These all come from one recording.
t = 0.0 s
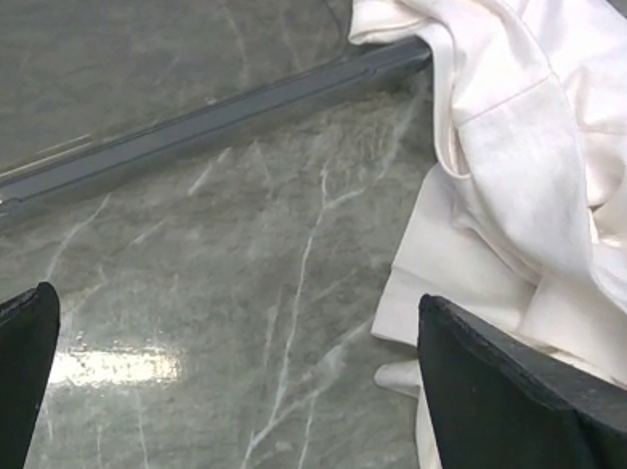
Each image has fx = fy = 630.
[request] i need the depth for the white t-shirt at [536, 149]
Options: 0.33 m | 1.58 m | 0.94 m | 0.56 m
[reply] 0.33 m
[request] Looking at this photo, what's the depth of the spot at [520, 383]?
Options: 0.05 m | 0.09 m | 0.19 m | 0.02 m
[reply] 0.09 m
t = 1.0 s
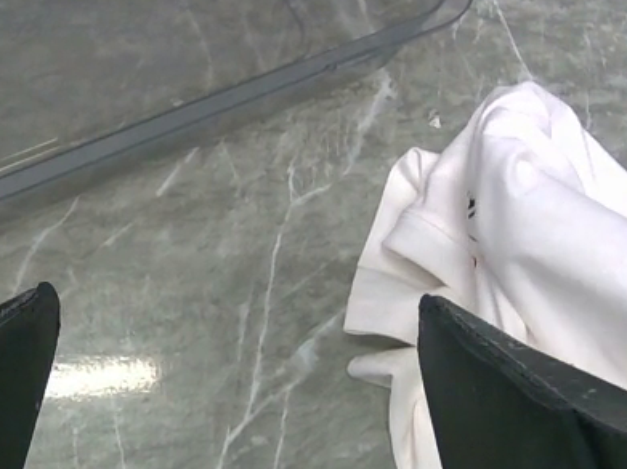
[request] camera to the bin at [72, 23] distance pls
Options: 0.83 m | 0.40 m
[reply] 0.40 m
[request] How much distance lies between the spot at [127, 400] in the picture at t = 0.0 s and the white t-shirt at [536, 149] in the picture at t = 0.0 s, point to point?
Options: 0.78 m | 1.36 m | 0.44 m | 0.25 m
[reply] 0.25 m
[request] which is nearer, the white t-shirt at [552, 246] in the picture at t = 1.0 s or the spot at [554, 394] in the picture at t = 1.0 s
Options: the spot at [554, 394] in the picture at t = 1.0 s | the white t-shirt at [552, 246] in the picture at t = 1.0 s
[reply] the spot at [554, 394] in the picture at t = 1.0 s
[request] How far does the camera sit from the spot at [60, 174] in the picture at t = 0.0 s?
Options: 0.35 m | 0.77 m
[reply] 0.35 m
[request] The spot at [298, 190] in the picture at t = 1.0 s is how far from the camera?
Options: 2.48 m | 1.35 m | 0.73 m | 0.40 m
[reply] 0.40 m
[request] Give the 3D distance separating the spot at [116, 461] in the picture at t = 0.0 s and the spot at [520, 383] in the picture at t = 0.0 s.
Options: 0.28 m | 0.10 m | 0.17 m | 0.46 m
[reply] 0.28 m
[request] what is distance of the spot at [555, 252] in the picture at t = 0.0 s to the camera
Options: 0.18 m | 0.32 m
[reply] 0.32 m
